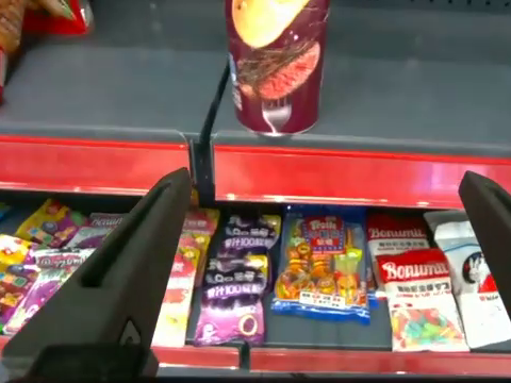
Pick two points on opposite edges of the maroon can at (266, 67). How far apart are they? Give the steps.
Physical span ≈ 5.8 cm
Edge pixels: (231, 67), (322, 67)
Span in pixels = 322 − 231 = 91 px
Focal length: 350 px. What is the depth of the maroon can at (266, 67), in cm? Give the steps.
Distance = focal length × physical span ÷ span in pixels = 350 × 5.8 ÷ 91 = 22.3 cm
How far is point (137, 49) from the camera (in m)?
0.337
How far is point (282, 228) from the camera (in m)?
0.673
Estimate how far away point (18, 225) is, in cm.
68.8
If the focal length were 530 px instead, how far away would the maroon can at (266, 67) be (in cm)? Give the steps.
Distance = focal length × physical span ÷ span in pixels = 530 × 5.8 ÷ 91 = 33.8 cm
